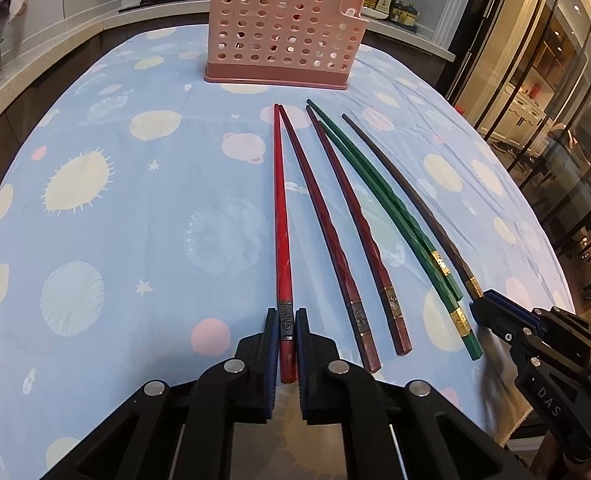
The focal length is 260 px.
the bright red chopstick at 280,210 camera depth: 6.5 in
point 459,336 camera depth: 5.5 in
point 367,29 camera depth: 26.5 in
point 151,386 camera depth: 2.4 in
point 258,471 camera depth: 3.3 in
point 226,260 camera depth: 5.5 in
